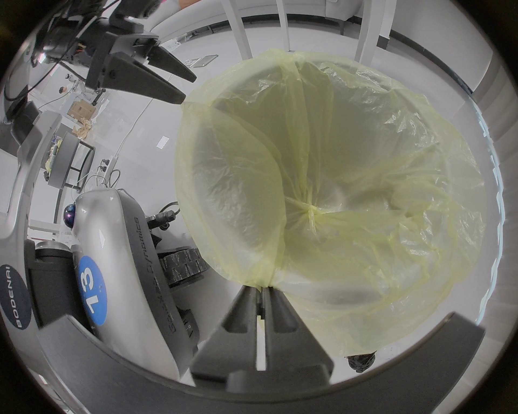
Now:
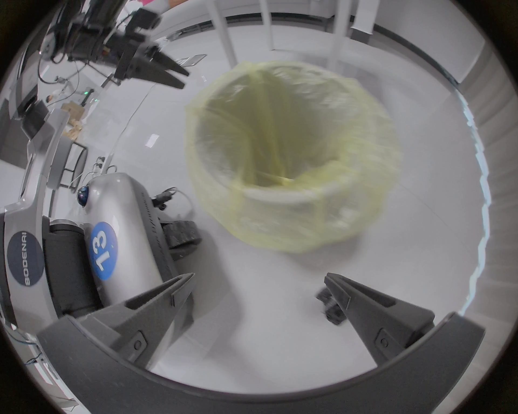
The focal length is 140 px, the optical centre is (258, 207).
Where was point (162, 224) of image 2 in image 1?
[160, 255]
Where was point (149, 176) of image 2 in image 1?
[154, 185]
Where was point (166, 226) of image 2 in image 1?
[166, 256]
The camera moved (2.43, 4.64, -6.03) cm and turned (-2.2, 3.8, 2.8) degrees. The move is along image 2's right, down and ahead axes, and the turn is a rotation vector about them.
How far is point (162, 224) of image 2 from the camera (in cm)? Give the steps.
In image 1: (160, 255)
Lens distortion: too large to triangulate
Depth by eye: about 27.2 cm
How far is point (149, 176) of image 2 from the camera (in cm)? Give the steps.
In image 1: (154, 185)
Lens distortion: too large to triangulate
Depth by eye: about 47.0 cm
